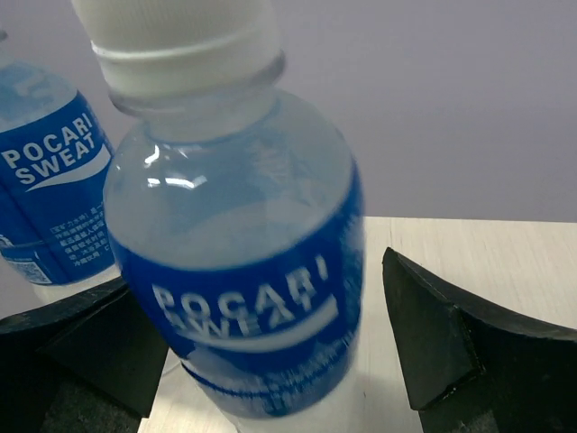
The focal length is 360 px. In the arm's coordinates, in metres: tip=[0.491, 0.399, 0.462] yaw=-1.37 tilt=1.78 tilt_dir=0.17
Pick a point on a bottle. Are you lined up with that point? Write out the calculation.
Bottle: at (55, 146)
Where the gripper would land if lowered vertically: (308, 371)
Error right in the picture ≈ -0.075 m
Error up in the picture ≈ 0.009 m
Picture right, in the arm's axes = (cos(yaw), sin(yaw)) = (cos(-1.37), sin(-1.37)) = (0.199, -0.980)
Picture up, in the arm's axes = (-sin(yaw), cos(yaw)) = (0.980, 0.199)
Move = error right × picture right + error up × picture up = -0.075 × (0.199, -0.980) + 0.009 × (0.980, 0.199) = (-0.006, 0.075) m
New position = tip + move = (0.491, 0.399) + (-0.006, 0.075) = (0.485, 0.474) m
Length of the move = √((-0.006)² + 0.075²) = 0.075 m
Lined up (within 0.02 m)? 0.075 ≥ 0.02, so no
